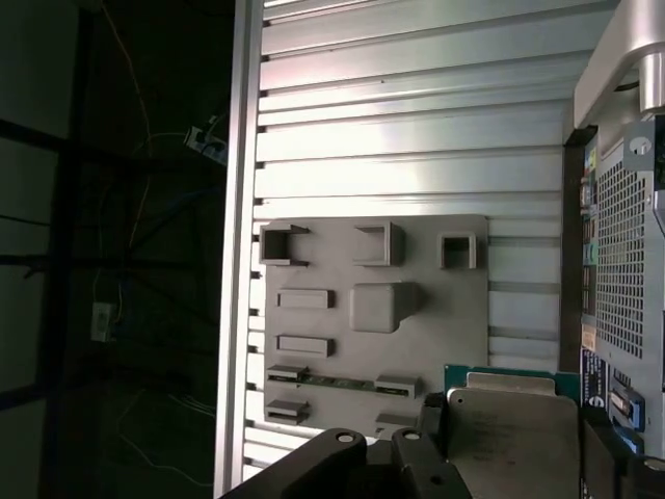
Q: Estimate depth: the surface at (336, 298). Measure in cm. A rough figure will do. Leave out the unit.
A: 38
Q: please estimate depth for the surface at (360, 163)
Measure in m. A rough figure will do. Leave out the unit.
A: 0.39
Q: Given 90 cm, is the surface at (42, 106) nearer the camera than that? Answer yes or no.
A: no
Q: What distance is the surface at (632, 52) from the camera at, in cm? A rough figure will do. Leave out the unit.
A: 19
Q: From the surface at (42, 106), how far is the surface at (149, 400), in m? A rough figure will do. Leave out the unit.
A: 0.98
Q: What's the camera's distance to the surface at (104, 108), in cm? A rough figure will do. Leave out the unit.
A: 144
